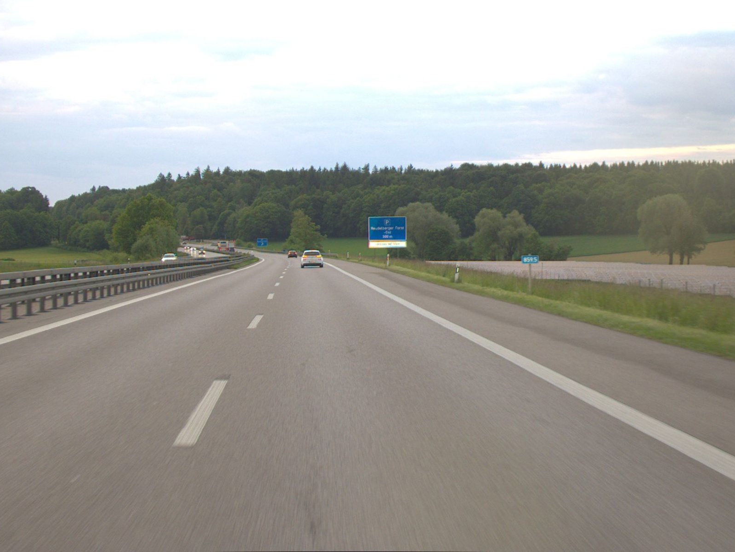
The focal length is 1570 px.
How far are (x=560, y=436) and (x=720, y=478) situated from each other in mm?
2546

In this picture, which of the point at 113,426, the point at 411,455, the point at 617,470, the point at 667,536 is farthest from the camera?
the point at 113,426

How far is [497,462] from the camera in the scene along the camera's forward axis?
38.1ft

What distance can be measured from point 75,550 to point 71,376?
1106 centimetres

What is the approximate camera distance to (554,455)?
1206 centimetres

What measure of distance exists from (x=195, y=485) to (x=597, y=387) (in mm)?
8551

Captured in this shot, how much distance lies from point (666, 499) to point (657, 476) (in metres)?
0.95

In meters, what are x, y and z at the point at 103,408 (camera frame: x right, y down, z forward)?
(-2.60, 1.29, 15.45)

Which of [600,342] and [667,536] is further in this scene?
[600,342]

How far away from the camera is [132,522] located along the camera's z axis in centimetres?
901

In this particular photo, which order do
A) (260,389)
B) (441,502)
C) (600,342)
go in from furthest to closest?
(600,342) > (260,389) > (441,502)

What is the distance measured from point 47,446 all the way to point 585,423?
4.87m

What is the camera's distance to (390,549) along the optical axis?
828 centimetres

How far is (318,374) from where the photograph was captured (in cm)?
1960

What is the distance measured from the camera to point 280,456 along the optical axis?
1191 centimetres

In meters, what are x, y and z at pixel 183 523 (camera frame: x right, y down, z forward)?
(-1.06, 1.40, 9.00)

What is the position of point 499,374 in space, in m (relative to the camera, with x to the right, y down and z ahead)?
(1.66, 1.23, 19.86)

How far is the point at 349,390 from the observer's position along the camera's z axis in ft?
57.9

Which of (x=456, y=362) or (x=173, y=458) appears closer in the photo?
(x=173, y=458)

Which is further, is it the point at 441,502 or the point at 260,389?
the point at 260,389

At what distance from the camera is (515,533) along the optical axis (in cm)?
873

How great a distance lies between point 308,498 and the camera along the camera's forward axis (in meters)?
9.93

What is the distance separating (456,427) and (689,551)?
578cm
